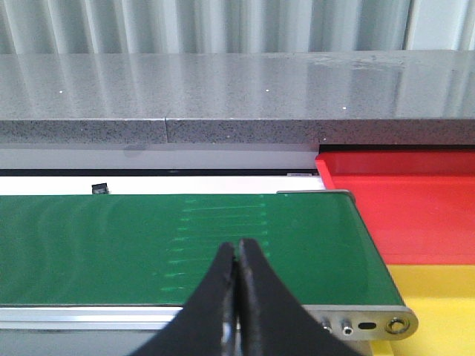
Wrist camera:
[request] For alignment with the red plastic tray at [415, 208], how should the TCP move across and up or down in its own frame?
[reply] Right: 223mm and down: 138mm
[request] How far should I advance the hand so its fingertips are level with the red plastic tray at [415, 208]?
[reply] 323mm
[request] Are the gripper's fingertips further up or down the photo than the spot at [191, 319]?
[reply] Up
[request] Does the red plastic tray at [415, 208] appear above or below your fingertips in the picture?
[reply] Above
